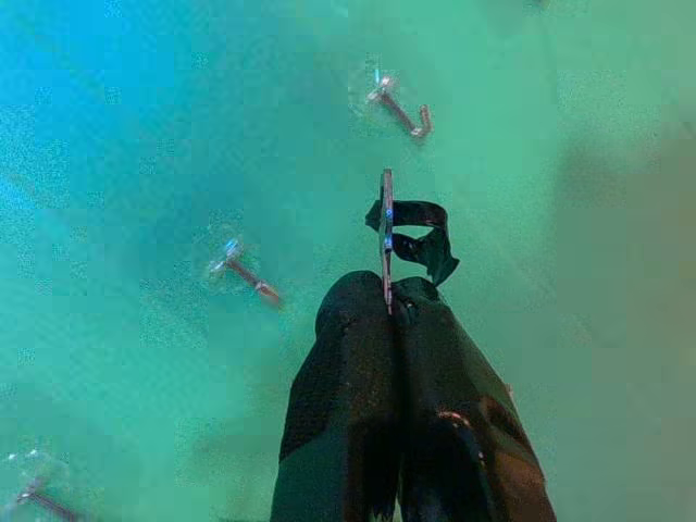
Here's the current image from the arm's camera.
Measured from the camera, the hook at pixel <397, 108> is 178 millimeters away.
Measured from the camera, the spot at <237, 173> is 162 millimeters away.
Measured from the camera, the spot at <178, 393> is 163 millimeters away.
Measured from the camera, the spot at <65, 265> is 149 millimeters away.
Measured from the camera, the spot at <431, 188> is 186 millimeters away.
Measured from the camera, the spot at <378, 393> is 64 millimeters away.
